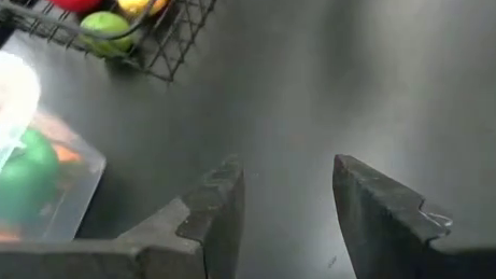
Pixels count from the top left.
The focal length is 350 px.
Q1. how to center the jaws on the green pepper at (x=22, y=192)? left or right, up or down, how much
In cm, please.
A1. That's 17.8 centimeters left and 8.4 centimeters down.

Q2. how much further does the gripper need to advance to be level with the green pepper at (x=22, y=192)
In cm, please.
A2. Estimated 11.2 centimeters.

